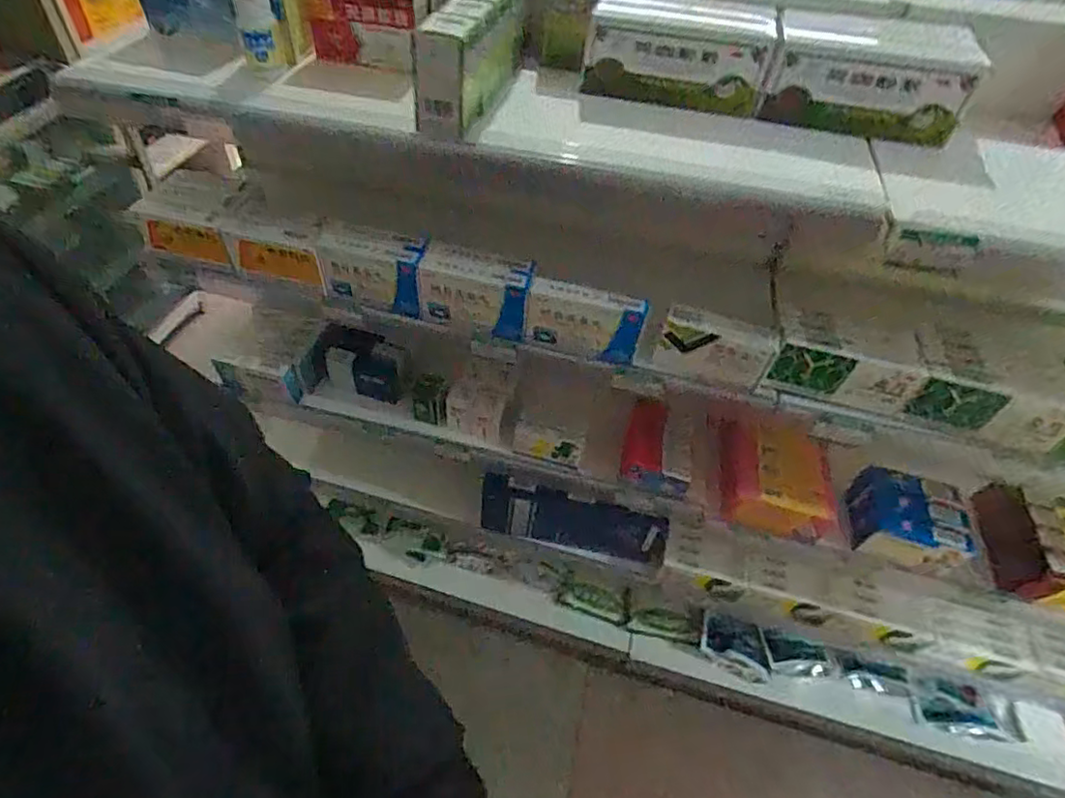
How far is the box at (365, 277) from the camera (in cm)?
73.1
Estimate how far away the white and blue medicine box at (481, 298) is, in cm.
70.4
